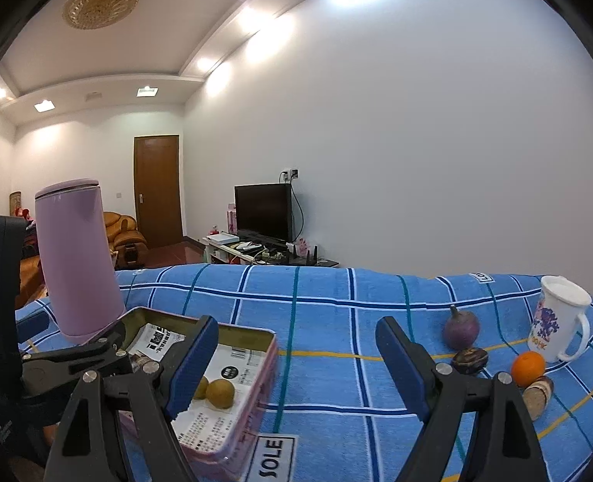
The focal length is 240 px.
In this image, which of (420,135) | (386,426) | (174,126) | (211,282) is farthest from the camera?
(174,126)

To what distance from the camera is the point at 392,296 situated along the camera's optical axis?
304 millimetres

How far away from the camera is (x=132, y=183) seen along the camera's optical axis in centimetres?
336.9

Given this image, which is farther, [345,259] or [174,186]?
[174,186]

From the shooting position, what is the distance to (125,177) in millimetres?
3260

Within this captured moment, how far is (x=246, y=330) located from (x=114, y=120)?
4723 millimetres

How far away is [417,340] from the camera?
0.260 meters

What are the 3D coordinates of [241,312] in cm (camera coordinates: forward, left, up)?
(30.6, 7.5, -9.6)

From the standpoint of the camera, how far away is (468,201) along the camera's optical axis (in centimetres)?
95.5

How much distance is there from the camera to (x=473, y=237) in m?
0.960

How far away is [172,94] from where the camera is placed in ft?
10.534

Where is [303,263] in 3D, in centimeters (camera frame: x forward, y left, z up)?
(151.9, -4.7, -14.3)

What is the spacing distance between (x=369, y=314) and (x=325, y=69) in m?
1.797

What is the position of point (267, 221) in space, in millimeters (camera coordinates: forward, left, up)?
(1963, 243, 161)

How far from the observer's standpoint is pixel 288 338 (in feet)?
0.905

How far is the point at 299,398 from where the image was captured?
7.42 inches

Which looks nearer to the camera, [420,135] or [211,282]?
[211,282]

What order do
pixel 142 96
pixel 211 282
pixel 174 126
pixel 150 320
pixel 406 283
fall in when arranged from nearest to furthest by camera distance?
pixel 150 320 → pixel 406 283 → pixel 211 282 → pixel 142 96 → pixel 174 126

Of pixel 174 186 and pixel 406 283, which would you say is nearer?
pixel 406 283

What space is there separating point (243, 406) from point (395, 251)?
1.337m

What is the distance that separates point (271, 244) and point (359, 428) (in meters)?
1.782

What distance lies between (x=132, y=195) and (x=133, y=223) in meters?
0.739

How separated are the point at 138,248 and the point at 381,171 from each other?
294.6 centimetres
